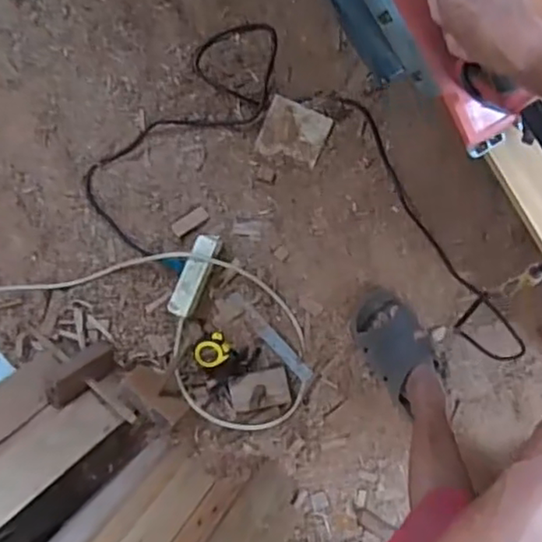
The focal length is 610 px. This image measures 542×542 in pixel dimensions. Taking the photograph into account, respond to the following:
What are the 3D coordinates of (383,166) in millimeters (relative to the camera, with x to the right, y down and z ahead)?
(212, -197, 1125)

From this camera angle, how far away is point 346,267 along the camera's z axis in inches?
46.87

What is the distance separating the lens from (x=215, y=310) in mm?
1211

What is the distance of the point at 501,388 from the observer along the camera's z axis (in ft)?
3.860

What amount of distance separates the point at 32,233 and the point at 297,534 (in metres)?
0.811

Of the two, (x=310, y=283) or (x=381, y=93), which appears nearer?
(x=381, y=93)

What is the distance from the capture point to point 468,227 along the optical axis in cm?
111.7

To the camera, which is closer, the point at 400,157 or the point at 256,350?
the point at 400,157

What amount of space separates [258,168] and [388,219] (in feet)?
0.881

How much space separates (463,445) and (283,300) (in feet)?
1.517

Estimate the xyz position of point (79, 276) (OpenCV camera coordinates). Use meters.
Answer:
(-0.375, 0.009, 1.250)

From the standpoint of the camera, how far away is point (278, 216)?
1.187m

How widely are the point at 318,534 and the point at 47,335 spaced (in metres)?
0.679

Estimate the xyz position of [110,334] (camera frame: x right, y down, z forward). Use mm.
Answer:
(-313, 123, 1258)

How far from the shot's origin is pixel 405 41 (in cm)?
40.7

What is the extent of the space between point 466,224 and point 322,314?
0.326 metres

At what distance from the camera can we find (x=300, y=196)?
1176mm

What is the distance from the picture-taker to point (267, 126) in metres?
1.154

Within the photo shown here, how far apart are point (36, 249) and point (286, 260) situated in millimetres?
501

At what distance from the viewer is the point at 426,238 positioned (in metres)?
1.144
